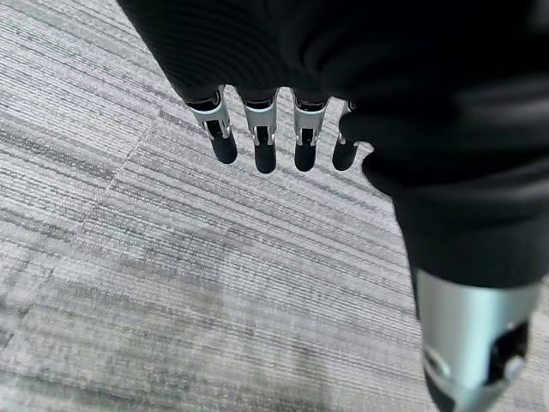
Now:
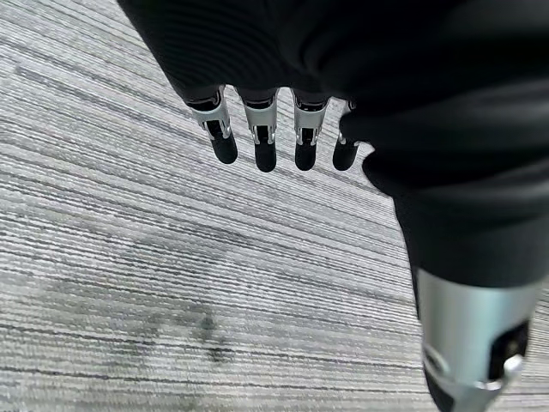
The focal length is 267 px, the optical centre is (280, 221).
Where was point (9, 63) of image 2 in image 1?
[155, 107]
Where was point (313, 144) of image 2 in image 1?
on the gripper
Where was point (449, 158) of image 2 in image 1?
on the gripper
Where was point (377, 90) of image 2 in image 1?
on the gripper
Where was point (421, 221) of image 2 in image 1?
on the gripper
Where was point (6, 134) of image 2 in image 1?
[157, 165]
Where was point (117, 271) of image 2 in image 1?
[228, 274]
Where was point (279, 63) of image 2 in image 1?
on the gripper
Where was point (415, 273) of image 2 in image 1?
on the gripper
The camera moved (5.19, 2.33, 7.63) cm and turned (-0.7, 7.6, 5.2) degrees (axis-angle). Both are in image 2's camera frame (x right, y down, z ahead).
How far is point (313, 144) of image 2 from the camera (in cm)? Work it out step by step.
Same point in image 1: it moves with the camera, so can't triangulate
Estimated depth ≈ 17.8 cm
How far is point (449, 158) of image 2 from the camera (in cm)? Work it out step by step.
Same point in image 1: it moves with the camera, so can't triangulate
Estimated depth ≈ 5.3 cm
